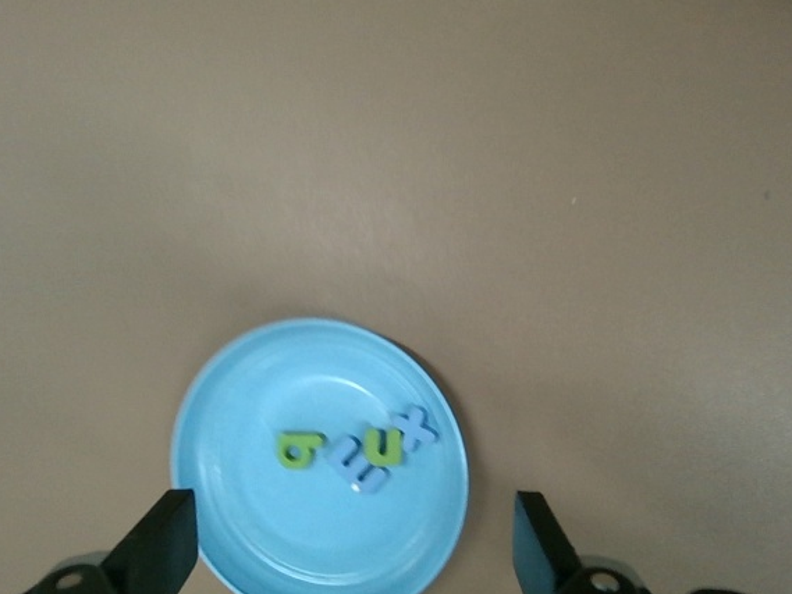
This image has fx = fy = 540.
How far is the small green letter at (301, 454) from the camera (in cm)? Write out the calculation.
Actual span ≈ 2.3 cm
Edge pixels: (301, 433), (301, 468)
Apparent span = 468 - 433 = 35 px
Depth = focal length · actual span / apparent span = 540 · 2.3 / 35 = 35.5 cm
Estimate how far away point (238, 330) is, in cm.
38.2
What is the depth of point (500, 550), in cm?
35.1
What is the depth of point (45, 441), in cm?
41.2
